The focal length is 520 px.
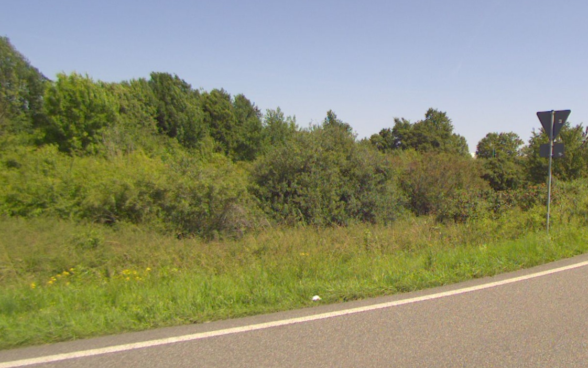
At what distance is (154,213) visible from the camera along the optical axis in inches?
816

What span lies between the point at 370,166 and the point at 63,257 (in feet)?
50.4

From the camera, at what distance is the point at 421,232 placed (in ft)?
43.2

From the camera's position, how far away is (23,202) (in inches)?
856

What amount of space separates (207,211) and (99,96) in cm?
4404

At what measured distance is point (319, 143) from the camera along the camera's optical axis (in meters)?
23.5

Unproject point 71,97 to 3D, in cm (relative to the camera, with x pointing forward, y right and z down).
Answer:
(5617, -2230, -843)

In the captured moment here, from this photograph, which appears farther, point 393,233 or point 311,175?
point 311,175

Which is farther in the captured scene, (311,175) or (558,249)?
(311,175)

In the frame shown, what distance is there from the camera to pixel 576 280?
7190mm

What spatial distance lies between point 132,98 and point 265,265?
7618 cm

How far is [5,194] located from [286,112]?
6005 cm

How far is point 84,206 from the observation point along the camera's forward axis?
21525 mm

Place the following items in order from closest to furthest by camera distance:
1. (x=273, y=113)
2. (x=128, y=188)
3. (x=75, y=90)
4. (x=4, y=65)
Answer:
1. (x=128, y=188)
2. (x=75, y=90)
3. (x=4, y=65)
4. (x=273, y=113)

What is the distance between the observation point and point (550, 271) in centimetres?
783

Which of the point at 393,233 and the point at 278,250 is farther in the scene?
the point at 393,233

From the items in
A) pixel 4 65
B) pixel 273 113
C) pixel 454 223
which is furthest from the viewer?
pixel 273 113

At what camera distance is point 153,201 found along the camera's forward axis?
1770cm

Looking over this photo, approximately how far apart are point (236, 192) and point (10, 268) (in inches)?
359

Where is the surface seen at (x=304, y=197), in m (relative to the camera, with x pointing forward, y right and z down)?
(20.59, 0.46, 0.49)

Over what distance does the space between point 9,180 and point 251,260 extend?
1624 centimetres

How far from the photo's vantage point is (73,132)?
55.9m

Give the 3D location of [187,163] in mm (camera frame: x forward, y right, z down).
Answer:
(25237, -4907, -927)
